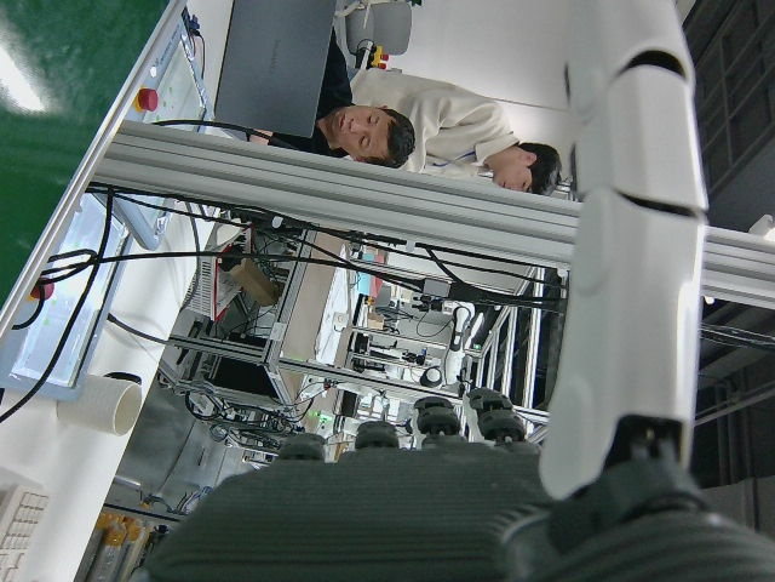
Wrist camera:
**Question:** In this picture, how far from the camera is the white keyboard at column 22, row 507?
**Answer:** 78.3 centimeters

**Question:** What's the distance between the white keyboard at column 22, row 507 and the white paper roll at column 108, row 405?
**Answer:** 17.2 centimeters

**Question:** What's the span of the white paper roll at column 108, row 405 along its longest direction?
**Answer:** 10.8 centimeters

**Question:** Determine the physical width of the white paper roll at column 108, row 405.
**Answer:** 7.7 centimeters

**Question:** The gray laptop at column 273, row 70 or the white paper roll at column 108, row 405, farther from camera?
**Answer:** The gray laptop

